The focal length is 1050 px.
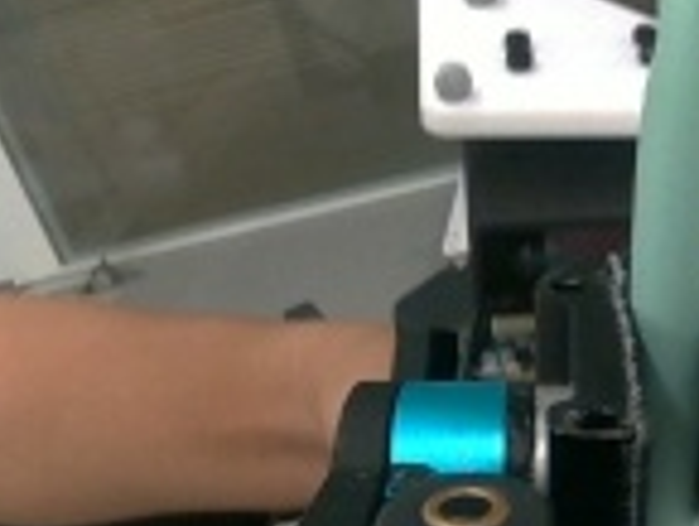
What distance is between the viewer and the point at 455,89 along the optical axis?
17.7cm

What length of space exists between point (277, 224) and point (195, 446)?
241.7 cm

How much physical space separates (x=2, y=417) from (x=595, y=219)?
296 millimetres

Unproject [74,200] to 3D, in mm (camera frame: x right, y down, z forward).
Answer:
(-678, -156, 2856)

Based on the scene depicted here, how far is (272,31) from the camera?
8.644 feet

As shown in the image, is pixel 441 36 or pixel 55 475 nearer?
pixel 441 36

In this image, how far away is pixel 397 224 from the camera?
2.547 metres

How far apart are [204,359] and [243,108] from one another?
2353 mm

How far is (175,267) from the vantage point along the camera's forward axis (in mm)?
2743

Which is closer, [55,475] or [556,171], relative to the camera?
[556,171]

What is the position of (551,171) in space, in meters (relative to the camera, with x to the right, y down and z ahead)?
(0.035, -0.016, 0.179)

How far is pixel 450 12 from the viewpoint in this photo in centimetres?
19.5

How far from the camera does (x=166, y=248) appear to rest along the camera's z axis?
288.6 centimetres

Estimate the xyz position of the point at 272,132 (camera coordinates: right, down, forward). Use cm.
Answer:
(-17.9, -32.5, 273.5)

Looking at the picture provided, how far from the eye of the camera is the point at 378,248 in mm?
2437

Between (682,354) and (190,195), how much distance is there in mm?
2771

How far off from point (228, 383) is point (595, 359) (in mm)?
328

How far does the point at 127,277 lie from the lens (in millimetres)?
2772

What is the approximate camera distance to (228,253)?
2723 millimetres
